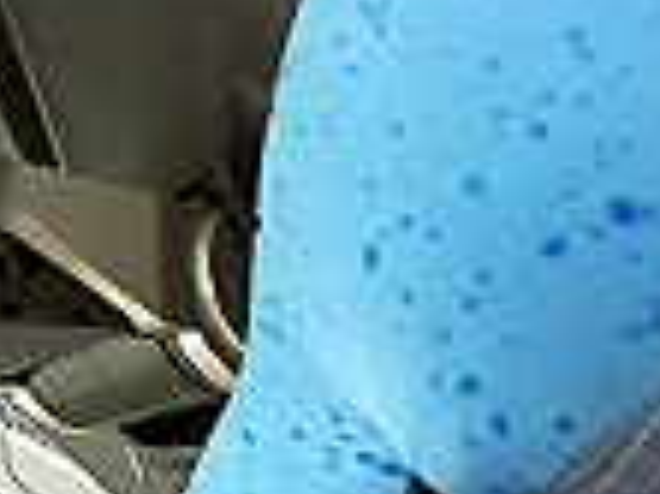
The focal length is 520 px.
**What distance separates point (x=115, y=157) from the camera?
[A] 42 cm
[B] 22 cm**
A

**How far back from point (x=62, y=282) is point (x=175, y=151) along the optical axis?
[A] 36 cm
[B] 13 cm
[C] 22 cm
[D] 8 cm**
B

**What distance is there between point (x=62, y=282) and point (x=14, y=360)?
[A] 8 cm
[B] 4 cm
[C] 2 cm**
A

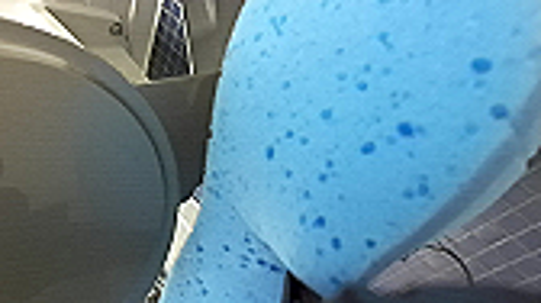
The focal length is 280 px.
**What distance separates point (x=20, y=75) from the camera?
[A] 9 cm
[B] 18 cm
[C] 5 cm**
A

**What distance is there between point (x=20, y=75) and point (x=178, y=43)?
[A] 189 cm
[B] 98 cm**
B

